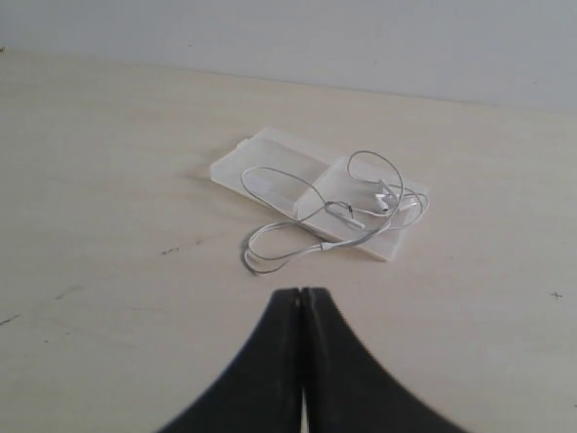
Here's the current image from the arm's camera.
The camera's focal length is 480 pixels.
From the viewpoint of this photo, the spot at pixel (286, 3) is 596 mm away.
From the viewpoint of this photo, the spot at pixel (414, 232) is 439 mm away.
From the viewpoint of this photo, the spot at pixel (280, 326) is 96 mm away.
From the viewpoint of this photo, the spot at pixel (80, 243) is 367 mm away.
From the viewpoint of this photo, the spot at pixel (478, 10) is 616 mm away.
From the viewpoint of this photo, the spot at pixel (533, 341) is 358 mm away.
